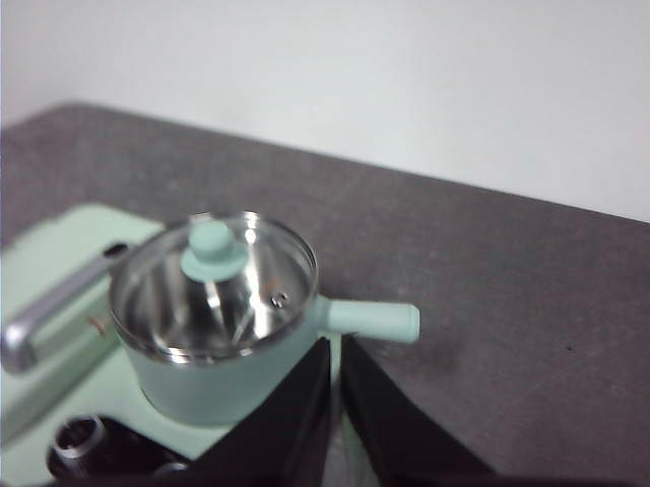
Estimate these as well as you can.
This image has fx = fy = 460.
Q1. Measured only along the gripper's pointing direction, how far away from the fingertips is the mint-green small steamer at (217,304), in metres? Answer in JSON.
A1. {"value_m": 0.238}

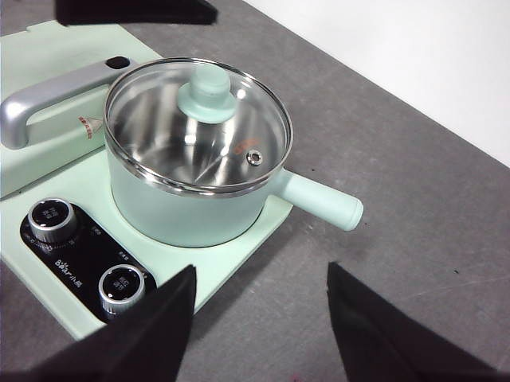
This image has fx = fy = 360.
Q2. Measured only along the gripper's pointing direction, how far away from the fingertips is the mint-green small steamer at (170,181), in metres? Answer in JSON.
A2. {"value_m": 0.137}

